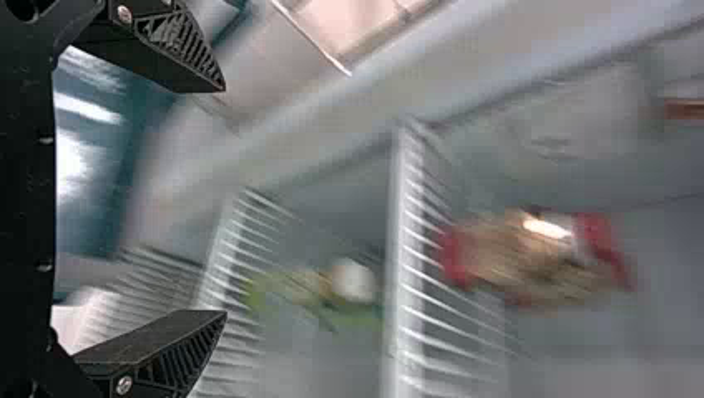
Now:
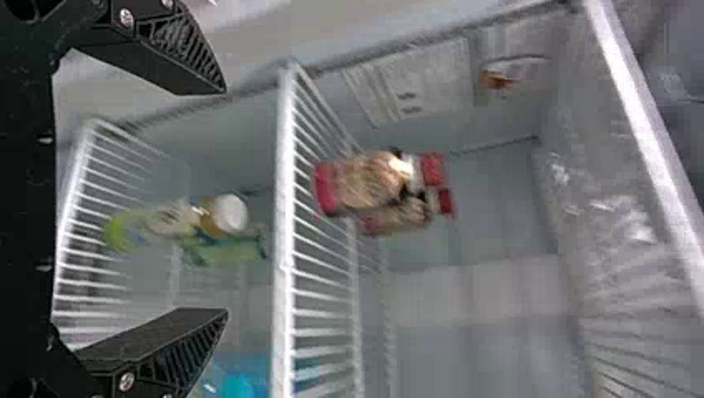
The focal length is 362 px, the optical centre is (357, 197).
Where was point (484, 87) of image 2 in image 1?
[662, 119]
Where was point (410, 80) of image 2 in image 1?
[557, 123]
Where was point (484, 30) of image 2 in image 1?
[659, 47]
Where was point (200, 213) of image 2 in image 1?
[321, 279]
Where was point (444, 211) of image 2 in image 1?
[616, 283]
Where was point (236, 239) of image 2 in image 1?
[361, 306]
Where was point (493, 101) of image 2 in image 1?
[681, 136]
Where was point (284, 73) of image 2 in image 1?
[403, 132]
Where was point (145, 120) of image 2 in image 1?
[282, 187]
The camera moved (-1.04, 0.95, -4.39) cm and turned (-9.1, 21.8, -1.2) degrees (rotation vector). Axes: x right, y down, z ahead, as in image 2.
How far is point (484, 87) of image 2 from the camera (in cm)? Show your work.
In image 1: (662, 119)
Lens distortion: small
Corrected for the turn = (662, 119) rotated by (9.1, -21.8, 1.2) degrees = (486, 82)
Shift in y = 82 - 87 = -5 px, too small to triangulate
Depth by eye ≈ 46.4 cm
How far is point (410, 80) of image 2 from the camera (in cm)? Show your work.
In image 1: (557, 123)
Lens distortion: small
Corrected for the turn = (557, 123) rotated by (9.1, -21.8, 1.2) degrees = (408, 76)
Shift in y = 76 - 80 = -4 px, too small to triangulate
Depth by eye ≈ 44.5 cm
